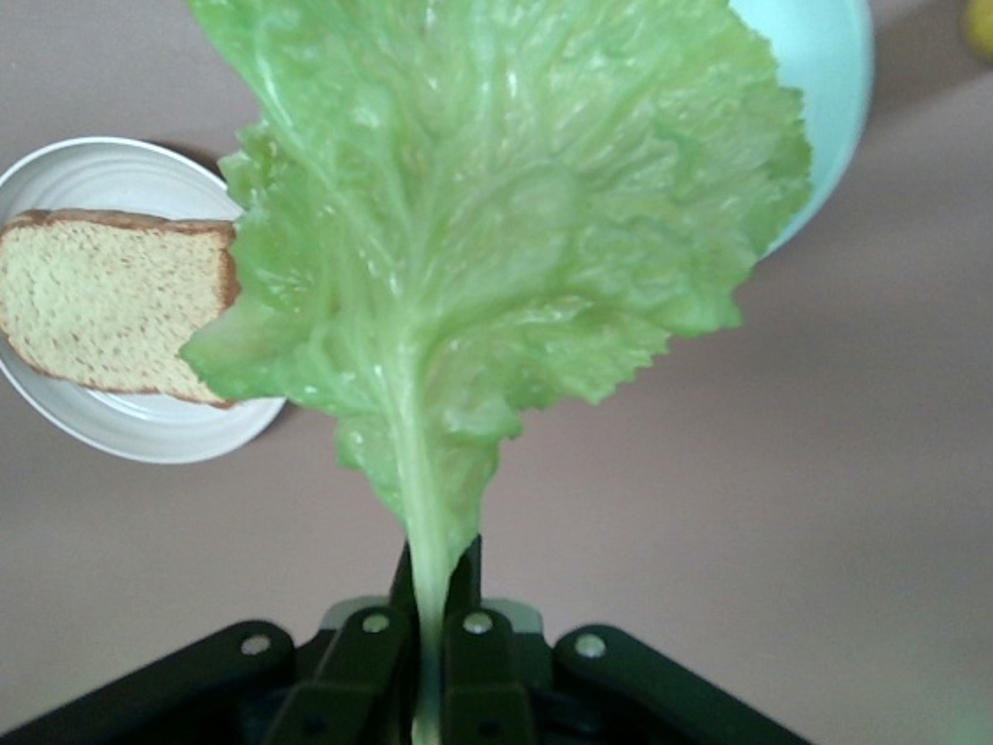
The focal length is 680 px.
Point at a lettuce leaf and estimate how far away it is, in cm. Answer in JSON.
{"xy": [516, 171], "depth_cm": 11.7}
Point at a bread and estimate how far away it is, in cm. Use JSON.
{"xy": [102, 295], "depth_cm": 38.9}
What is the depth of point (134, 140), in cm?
38.3
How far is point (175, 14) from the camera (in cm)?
35.9
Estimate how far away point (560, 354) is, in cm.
13.2
